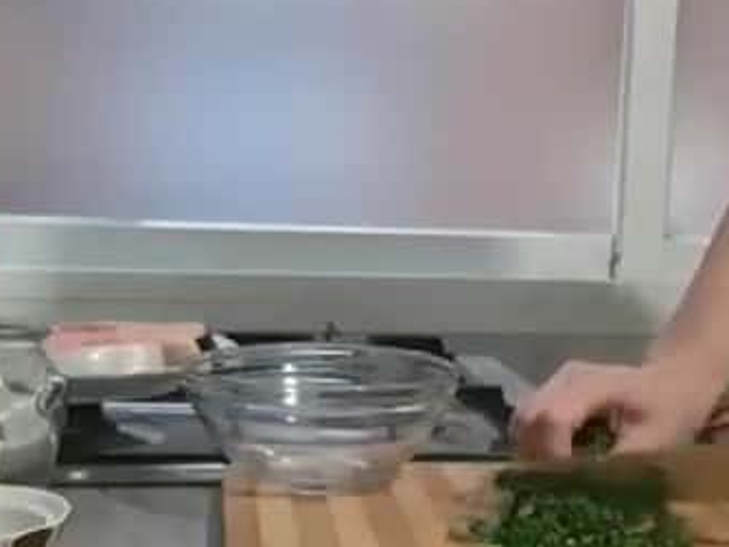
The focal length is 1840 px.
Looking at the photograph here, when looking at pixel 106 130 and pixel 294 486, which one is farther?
pixel 106 130

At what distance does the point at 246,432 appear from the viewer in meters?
0.98

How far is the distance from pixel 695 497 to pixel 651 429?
85 mm

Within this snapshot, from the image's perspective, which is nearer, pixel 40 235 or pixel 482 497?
pixel 482 497

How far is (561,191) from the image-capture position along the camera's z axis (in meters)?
1.72

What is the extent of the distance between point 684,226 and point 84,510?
857mm

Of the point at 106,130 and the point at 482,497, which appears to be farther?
the point at 106,130

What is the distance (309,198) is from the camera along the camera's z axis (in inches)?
67.2

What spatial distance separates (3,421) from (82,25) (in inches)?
28.1

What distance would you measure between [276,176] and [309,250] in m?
0.08

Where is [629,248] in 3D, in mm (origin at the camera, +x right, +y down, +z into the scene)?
(246, -23, 1703)

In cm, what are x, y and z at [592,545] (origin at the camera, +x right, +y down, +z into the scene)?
(10, 12, 81)

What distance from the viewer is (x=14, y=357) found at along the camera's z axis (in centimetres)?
108

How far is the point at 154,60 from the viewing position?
1.68m

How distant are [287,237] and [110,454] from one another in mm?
555

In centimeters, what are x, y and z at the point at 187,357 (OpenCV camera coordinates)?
(-12, 6, 127)

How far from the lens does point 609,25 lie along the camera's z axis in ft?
5.60

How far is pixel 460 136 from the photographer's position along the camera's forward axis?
1708mm

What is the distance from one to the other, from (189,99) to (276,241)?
0.50ft

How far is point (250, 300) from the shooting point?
163 cm

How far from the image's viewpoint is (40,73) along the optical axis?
1.66 metres
